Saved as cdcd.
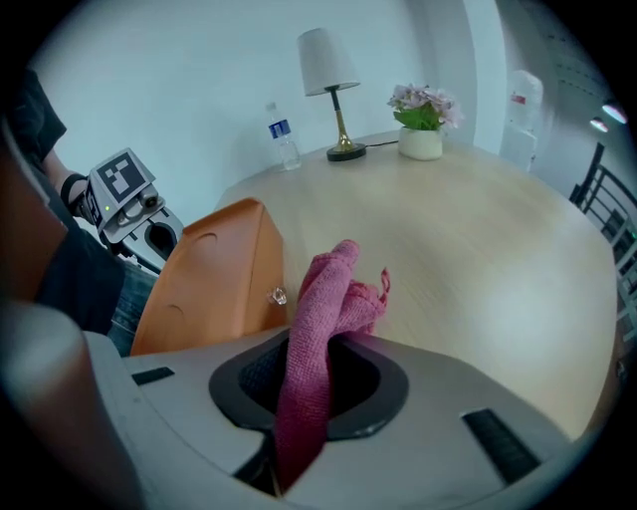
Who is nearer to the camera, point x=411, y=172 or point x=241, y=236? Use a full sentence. From the camera's viewpoint, the closer of point x=411, y=172 and point x=241, y=236 is point x=241, y=236.
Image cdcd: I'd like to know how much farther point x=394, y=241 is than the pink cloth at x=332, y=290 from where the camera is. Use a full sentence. The range offset of point x=394, y=241 beyond the pink cloth at x=332, y=290 is 8.9cm.
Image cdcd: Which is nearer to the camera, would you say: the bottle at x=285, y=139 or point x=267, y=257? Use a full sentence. Of point x=267, y=257 and the bottle at x=285, y=139, the one nearer the lens is point x=267, y=257.
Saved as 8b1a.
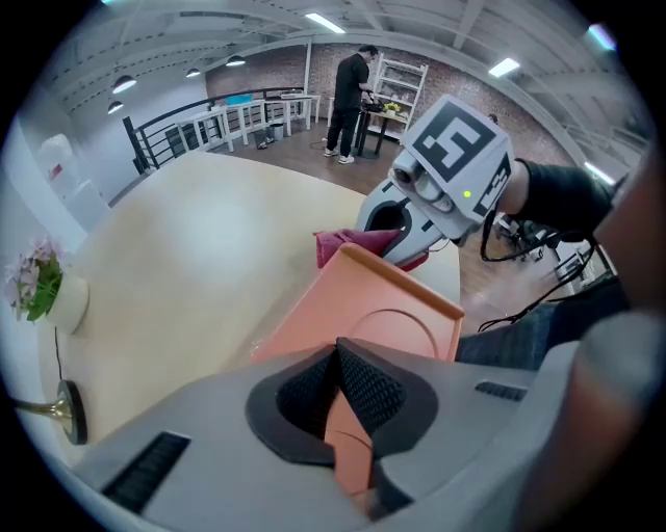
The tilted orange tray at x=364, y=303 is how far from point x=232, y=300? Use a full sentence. From point x=232, y=300 to the tilted orange tray at x=364, y=303 it is 16.5cm.
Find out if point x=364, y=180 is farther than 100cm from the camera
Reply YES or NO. YES
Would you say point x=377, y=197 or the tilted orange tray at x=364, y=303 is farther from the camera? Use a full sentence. Between point x=377, y=197 and the tilted orange tray at x=364, y=303, the one lying at greater depth is point x=377, y=197.
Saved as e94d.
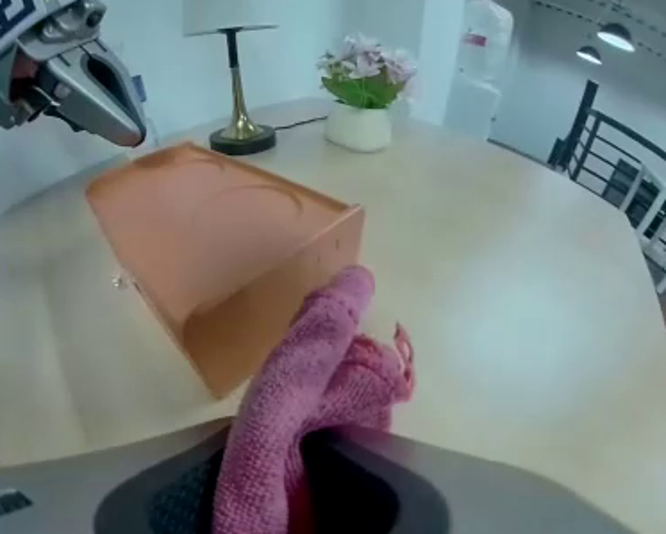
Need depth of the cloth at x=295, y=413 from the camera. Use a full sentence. The camera is separated from the cloth at x=295, y=413 by 7.0cm.
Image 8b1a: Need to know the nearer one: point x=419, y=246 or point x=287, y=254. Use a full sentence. Depth-wise, of point x=419, y=246 and point x=287, y=254, the nearer is point x=419, y=246.
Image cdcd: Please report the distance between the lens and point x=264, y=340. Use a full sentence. Judging by eye, point x=264, y=340 is 8.0cm from the camera.
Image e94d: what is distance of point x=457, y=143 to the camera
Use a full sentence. The z-distance from the camera to point x=457, y=143 is 60.7cm.
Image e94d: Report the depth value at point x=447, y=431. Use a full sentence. Seen from the camera, point x=447, y=431 lies at a depth of 15.6cm.
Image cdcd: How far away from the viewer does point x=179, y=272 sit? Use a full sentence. The distance between the lens and point x=179, y=272 is 14.5cm.
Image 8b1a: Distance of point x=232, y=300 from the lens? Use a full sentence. The distance from the camera to point x=232, y=300 is 18.0cm.
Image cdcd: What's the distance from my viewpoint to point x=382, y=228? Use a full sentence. The z-distance from the camera to point x=382, y=228 is 19.3cm.
